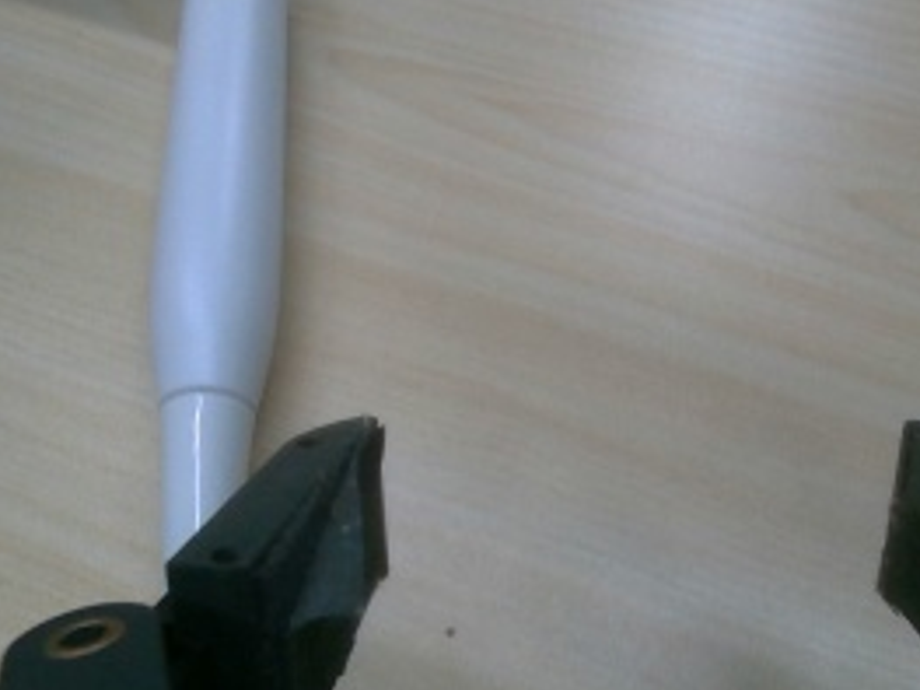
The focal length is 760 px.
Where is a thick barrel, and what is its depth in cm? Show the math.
Pixel: (222, 204)
Opposite edges: (161, 196), (277, 199)
Apparent size = √((277 − 161)² + (199 − 196)²) = 116 px
Real size ≈ 2.5 cm
Depth = focal length × real size / apparent size = 760 × 2.5 / 116 = 16.4 cm
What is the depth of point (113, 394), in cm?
15.8
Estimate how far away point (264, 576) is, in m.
0.064
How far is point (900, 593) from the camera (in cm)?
9.1
